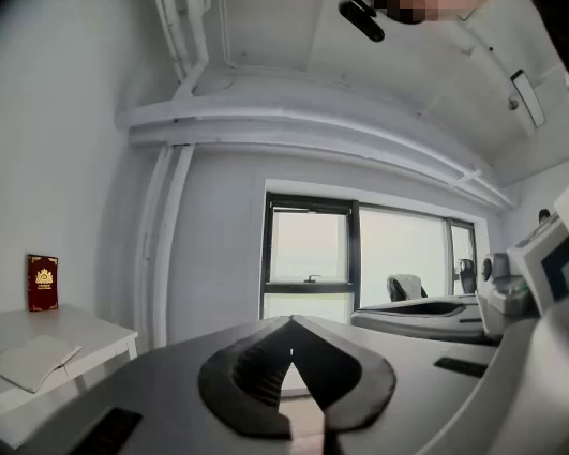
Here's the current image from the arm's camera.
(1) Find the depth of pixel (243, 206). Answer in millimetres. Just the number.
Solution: 1217
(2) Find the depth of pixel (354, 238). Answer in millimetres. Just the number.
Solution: 1526
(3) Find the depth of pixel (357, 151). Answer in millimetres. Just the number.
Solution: 1110
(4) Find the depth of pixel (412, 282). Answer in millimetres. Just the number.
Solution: 1413
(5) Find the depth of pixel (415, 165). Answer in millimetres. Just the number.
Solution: 1169
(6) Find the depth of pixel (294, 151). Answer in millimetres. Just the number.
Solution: 1321
